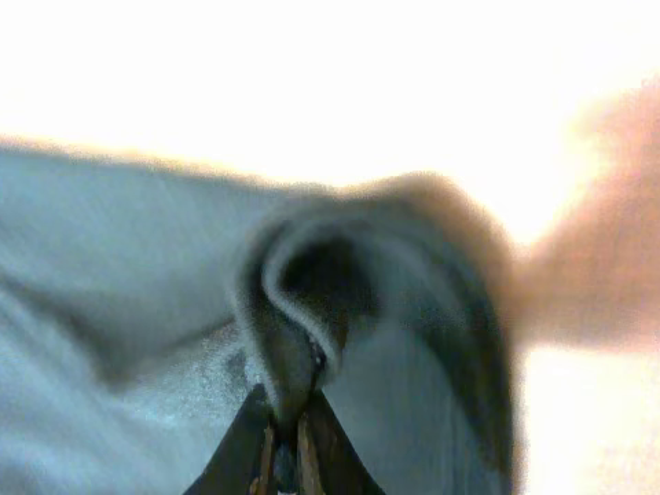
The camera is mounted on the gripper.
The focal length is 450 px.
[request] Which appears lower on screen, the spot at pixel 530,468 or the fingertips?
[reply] The spot at pixel 530,468
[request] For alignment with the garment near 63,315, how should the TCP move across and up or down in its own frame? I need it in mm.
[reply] Left 87 millimeters / down 27 millimeters
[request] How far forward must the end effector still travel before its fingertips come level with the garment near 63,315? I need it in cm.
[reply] 8 centimeters
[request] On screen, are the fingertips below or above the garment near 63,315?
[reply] Below
